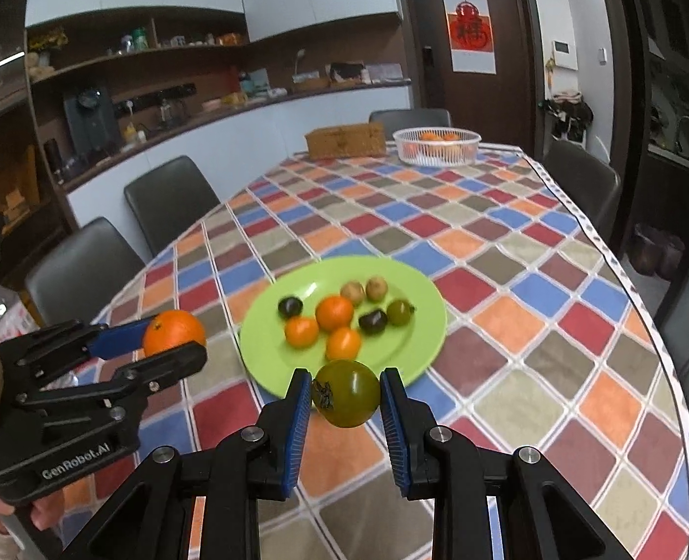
**Which one's nearer, the wicker box at pixel (x=344, y=139) or the checked tablecloth at pixel (x=513, y=340)?**
the checked tablecloth

**How do the spot at (x=318, y=161) and the green tomato at pixel (x=347, y=393) compare, which is closer to the camera?**
the green tomato at pixel (x=347, y=393)

**Let me check the distance from the wicker box at pixel (x=344, y=139) to the green tomato at pixel (x=347, y=393). [millimeters] A rough figure will do.**
931 mm

**Would you say the green plate at pixel (x=420, y=350) lies more than 430 mm from where the camera is? True or false?**
false

**depth check: the spot at (x=600, y=358) vs the spot at (x=482, y=204), which is farther**
the spot at (x=482, y=204)

**Please give distance of the checked tablecloth at pixel (x=513, y=340) from the green plate at pixel (x=420, y=350). [millimeters] A rough figure will do.**
106 mm

